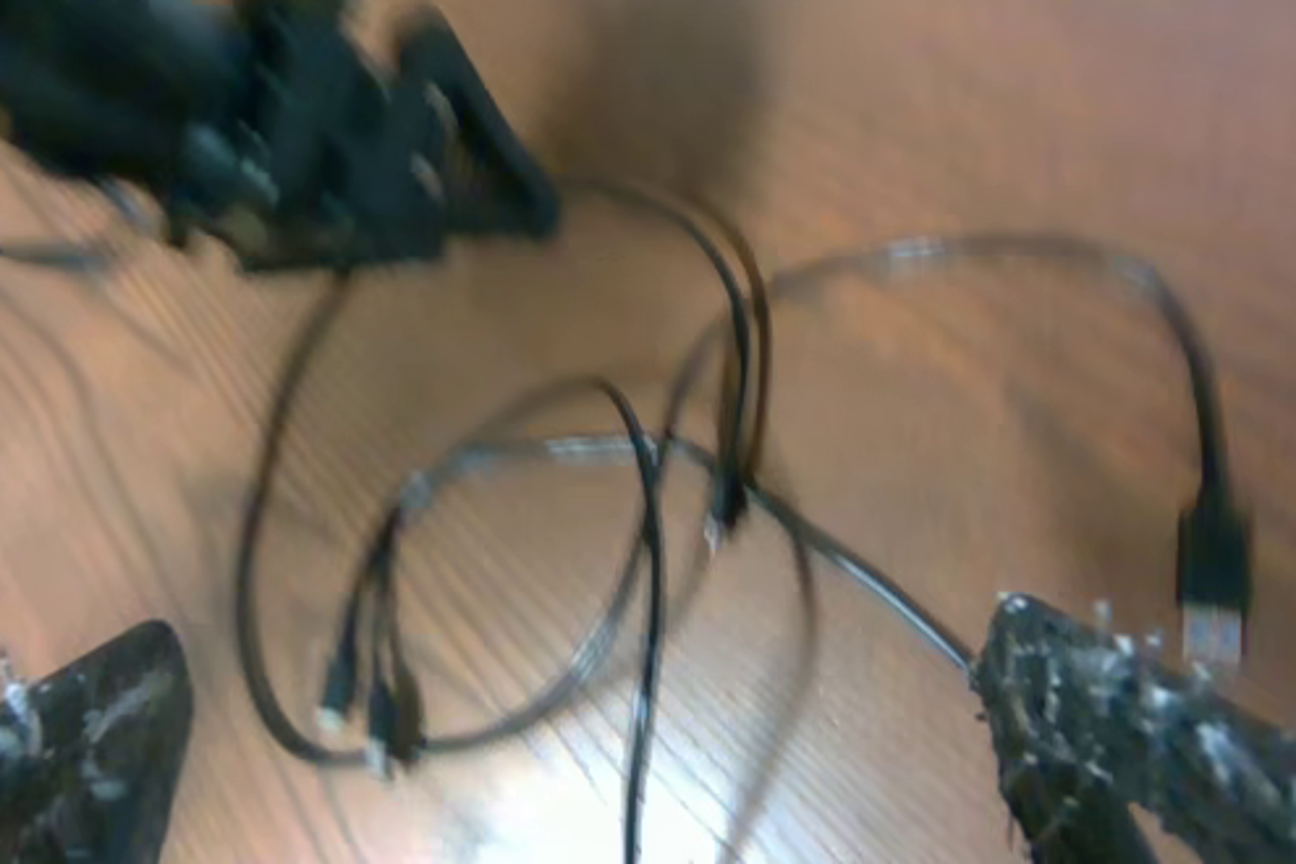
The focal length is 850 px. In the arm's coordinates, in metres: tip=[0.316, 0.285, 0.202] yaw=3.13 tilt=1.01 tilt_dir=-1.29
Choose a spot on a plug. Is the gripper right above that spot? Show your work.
Plug: at (1216, 585)
Where the gripper would land: (839, 809)
Gap right in the picture ≈ 0.108 m
Gap up in the picture ≈ 0.051 m
Picture right, in the arm's axes = (cos(yaw), sin(yaw)) = (cos(3.13), sin(3.13)) = (-1.000, 0.012)
Picture up, in the arm's axes = (-sin(yaw), cos(yaw)) = (-0.012, -1.000)
Move = gap right · picture right + gap up · picture up = 0.108 · (-1.000, 0.012) + 0.051 · (-0.012, -1.000) = (-0.109, -0.050) m
Goal = tip + move = (0.316, 0.285) + (-0.109, -0.050) = (0.207, 0.235) m
Length of the move = √((-0.109)² + (-0.050)²) = 0.120 m
Lined up (within 0.02 m)? 0.120 ≥ 0.02, so no
